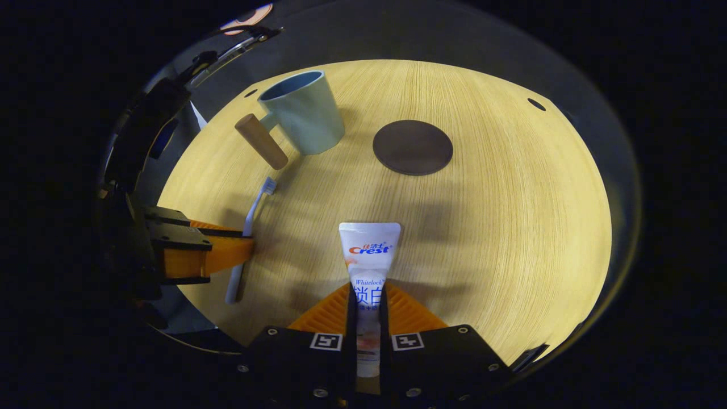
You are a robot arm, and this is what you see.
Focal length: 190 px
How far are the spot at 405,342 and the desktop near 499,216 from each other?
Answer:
about 148 millimetres
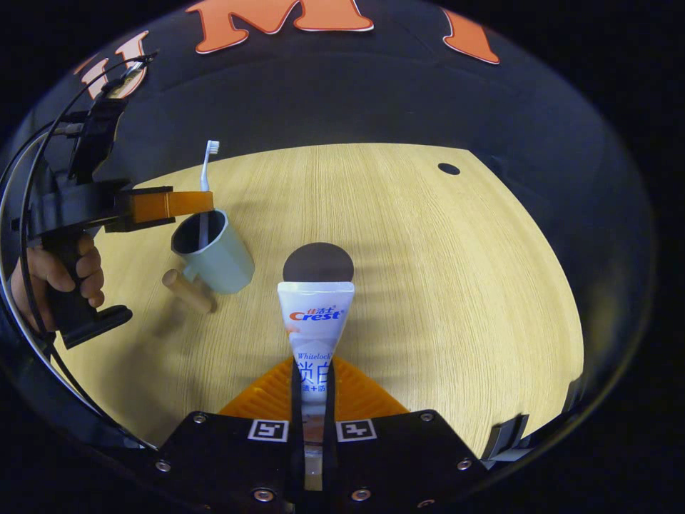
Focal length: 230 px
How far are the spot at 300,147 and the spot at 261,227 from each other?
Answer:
about 344 millimetres
